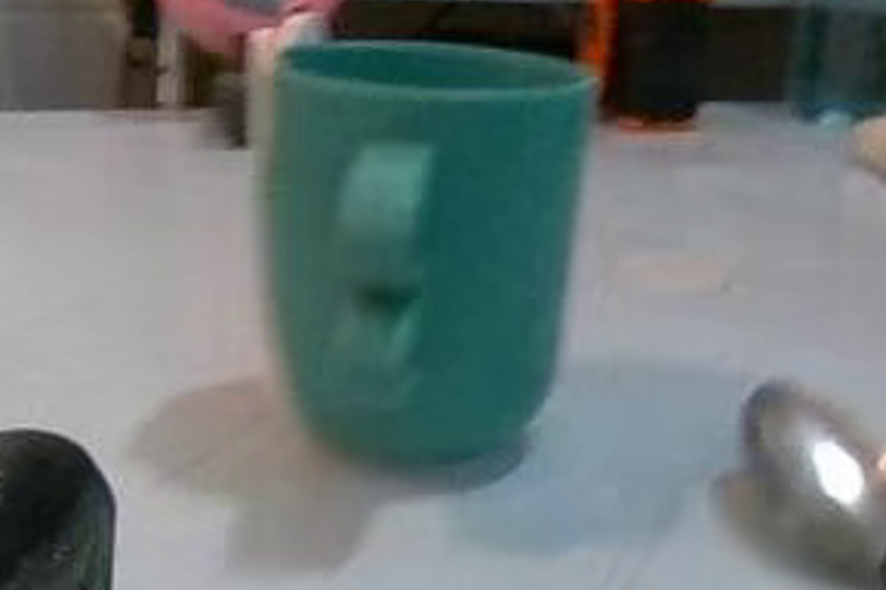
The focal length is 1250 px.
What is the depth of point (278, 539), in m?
0.28
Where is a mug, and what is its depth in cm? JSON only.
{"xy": [423, 247], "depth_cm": 26.3}
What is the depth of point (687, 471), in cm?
32.0
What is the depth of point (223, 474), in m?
0.31
